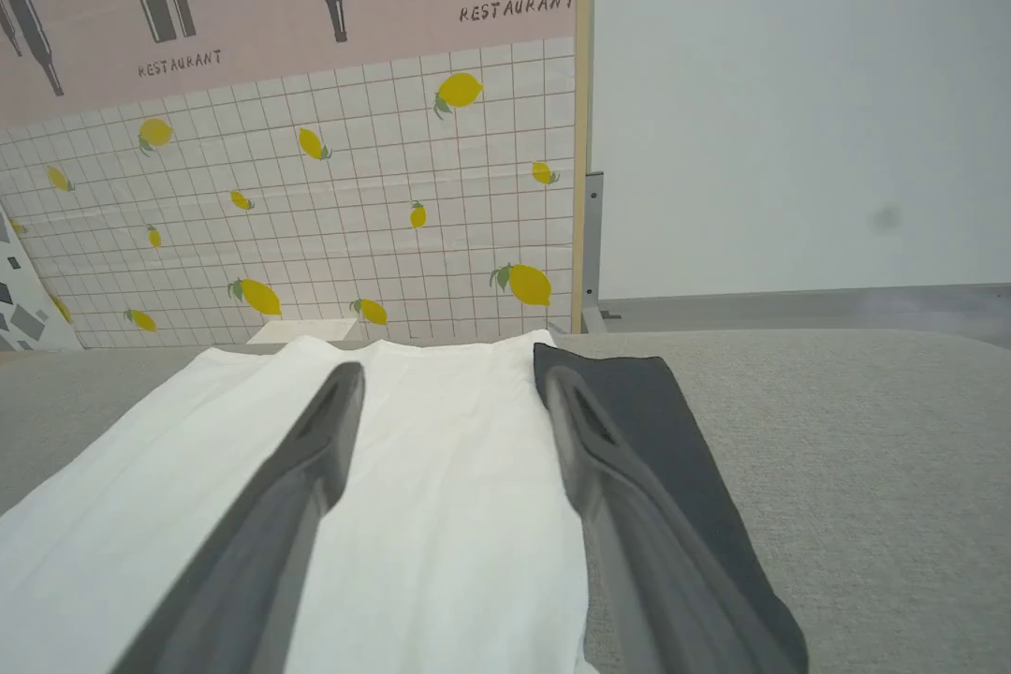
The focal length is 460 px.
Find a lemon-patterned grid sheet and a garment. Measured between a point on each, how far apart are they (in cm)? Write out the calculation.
Lemon-patterned grid sheet: at (348, 190), depth ≈ 86.3 cm
Garment: at (631, 382), depth ≈ 32.4 cm
Difference across the image ≈ 43.1 cm
Depth difference = 86.3 - 32.4 = 53.9 cm
Distance = sqrt(difference across the image^2 + depth difference^2) = sqrt(43.1^2 + 53.9^2) = 69.0 cm
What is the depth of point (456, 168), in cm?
80.9
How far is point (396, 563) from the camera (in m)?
0.22
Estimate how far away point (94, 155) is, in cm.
91.2
